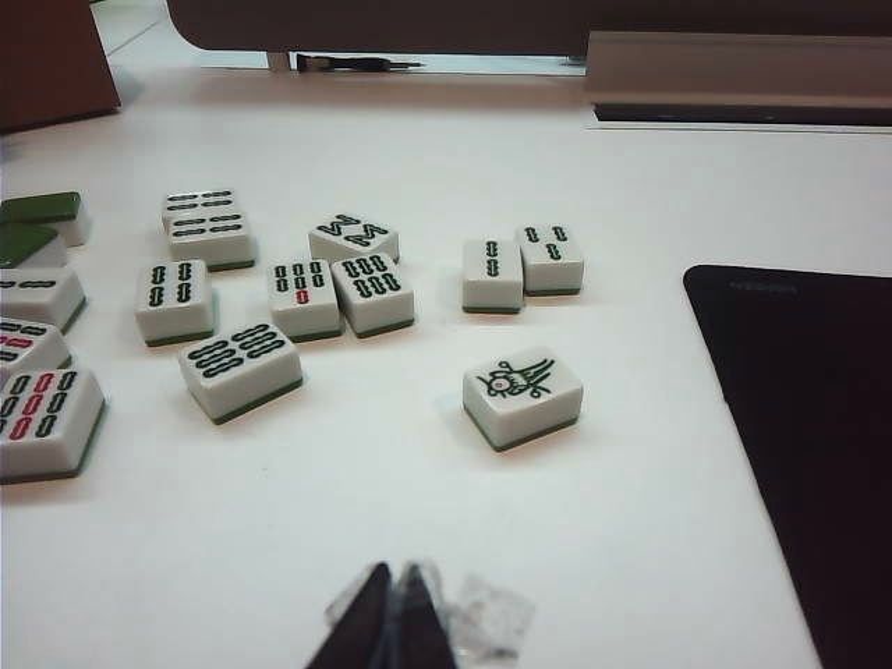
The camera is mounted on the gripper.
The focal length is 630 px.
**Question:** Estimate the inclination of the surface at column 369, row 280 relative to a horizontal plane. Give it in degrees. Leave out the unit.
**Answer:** 0

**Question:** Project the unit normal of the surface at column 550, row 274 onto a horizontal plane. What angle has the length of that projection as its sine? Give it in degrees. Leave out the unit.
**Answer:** 89

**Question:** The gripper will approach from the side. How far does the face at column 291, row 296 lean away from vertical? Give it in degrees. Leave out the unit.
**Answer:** 88

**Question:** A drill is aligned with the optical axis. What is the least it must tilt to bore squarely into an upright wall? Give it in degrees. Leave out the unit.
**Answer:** 38

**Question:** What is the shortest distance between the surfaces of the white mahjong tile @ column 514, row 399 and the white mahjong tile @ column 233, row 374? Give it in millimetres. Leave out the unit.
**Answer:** 76

